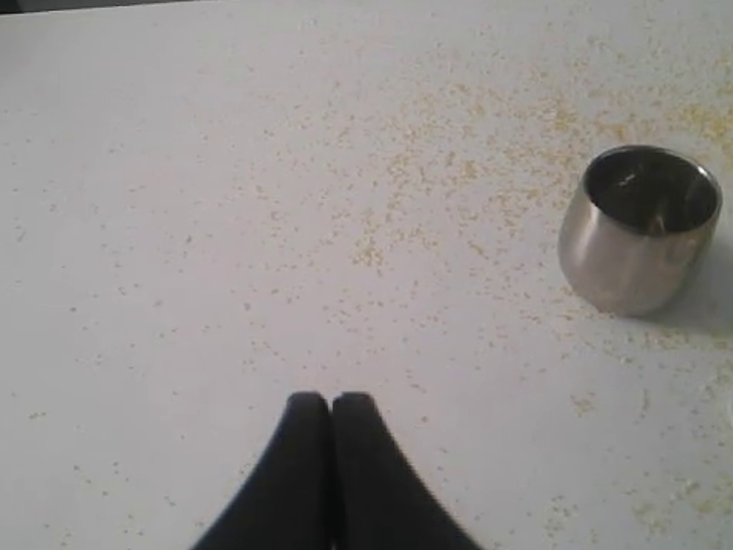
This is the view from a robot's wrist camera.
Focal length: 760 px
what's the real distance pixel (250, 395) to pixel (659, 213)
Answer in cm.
24.6 cm.

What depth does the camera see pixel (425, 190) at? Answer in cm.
51.6 cm.

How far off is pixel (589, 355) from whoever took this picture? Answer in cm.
42.6 cm.

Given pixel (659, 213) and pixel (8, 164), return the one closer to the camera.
Pixel (659, 213).

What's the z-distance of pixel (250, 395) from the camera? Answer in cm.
42.1 cm.

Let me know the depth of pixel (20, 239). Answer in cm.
51.0 cm.

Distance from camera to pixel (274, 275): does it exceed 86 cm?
No.

